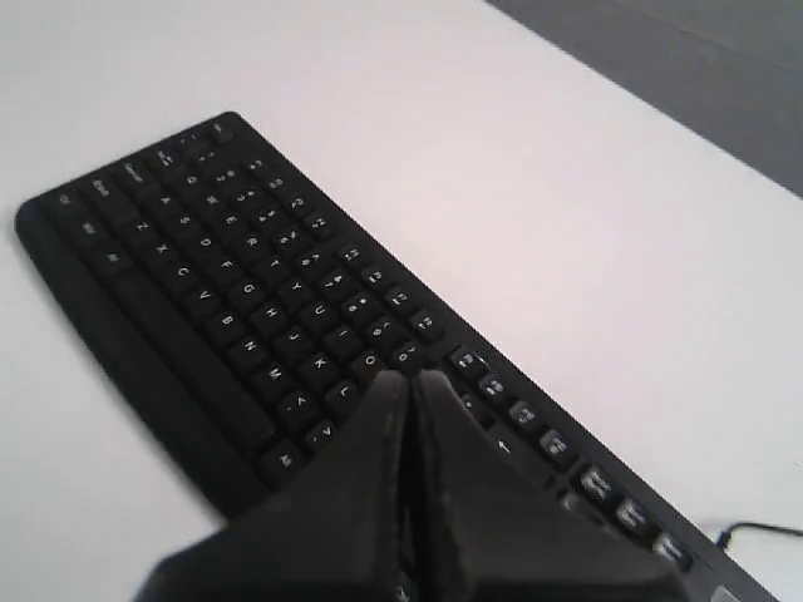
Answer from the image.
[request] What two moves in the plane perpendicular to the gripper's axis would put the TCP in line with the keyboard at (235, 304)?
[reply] 8.3cm to the left, 4.9cm down
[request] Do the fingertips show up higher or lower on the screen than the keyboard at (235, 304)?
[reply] lower
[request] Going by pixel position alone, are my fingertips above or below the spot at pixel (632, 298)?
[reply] below
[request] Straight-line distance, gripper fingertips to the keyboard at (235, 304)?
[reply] 21.0cm
